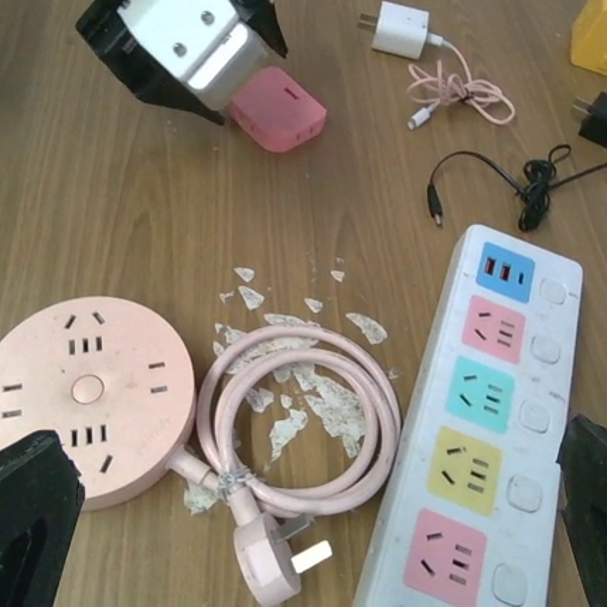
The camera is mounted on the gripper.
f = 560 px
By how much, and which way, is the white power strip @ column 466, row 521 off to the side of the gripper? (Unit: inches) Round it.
Close to 3 in right.
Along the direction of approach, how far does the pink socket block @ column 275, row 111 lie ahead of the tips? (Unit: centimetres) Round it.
34 cm more.
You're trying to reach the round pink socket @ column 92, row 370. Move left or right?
Looks like left.
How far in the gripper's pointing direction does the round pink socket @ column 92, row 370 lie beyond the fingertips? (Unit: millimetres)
148 mm in the pointing direction.
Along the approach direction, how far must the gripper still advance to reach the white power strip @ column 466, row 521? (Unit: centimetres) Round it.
11 cm forward.
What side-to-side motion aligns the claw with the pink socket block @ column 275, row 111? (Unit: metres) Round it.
0.03 m left, more or less.
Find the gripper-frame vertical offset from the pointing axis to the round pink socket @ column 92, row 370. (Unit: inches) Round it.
The gripper should go 4 in down.
